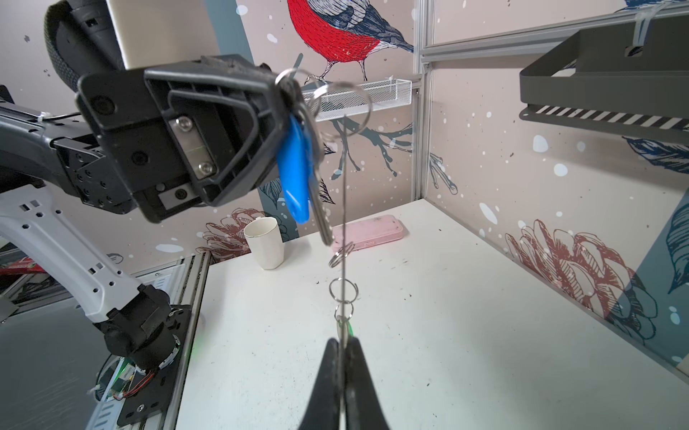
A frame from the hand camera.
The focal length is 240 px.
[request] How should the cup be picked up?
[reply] Grip it gently around its sides and keep it upright.
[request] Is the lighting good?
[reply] Yes, the scene is brightly and fairly evenly lit.
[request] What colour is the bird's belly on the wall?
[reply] Red
[request] How far from the camera would you say the blue tag at pixel (294, 167) is, in centimetres? Leave out the unit.
[reply] 9.4
